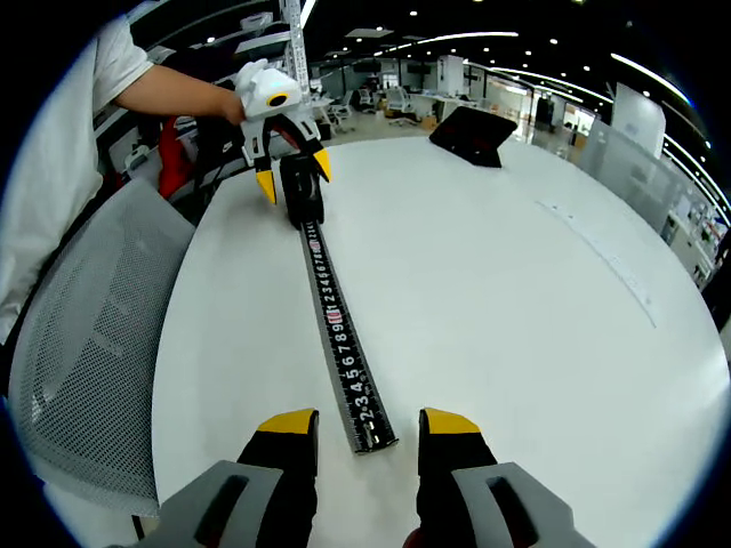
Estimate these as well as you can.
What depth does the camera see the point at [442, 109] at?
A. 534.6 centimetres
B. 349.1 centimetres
B
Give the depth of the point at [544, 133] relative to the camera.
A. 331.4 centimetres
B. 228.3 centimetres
A
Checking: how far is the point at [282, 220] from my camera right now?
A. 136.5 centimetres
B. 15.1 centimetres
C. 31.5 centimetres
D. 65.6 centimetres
C
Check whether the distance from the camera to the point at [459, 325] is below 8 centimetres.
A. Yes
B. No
B
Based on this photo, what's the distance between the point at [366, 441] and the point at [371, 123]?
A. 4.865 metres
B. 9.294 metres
A
